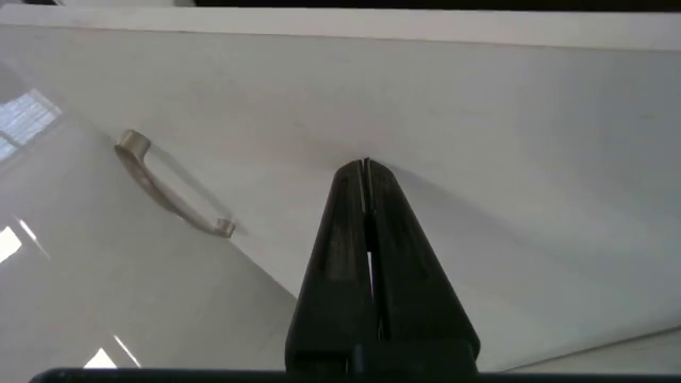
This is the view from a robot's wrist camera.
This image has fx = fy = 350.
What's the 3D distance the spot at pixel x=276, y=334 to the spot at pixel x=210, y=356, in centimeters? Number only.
17.0
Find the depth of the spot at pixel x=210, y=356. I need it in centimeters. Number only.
85.2
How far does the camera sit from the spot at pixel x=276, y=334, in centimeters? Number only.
86.1
